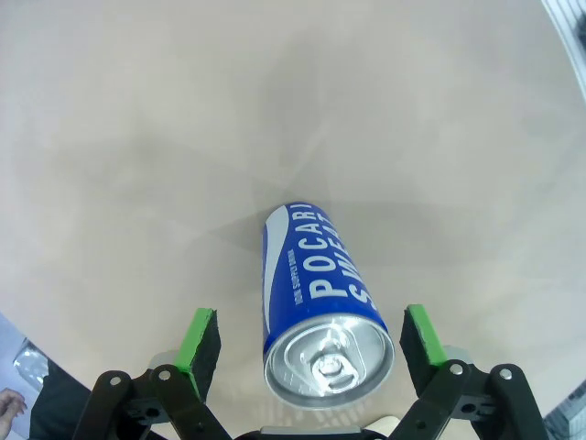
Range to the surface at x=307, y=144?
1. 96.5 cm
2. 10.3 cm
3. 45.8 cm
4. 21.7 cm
4

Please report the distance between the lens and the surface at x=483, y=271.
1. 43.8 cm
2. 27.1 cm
2

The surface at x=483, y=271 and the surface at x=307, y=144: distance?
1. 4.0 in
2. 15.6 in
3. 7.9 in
3

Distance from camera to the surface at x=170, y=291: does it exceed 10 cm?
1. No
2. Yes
2

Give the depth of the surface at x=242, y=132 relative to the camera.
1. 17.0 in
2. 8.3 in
2

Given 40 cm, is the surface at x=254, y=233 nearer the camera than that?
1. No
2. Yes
2

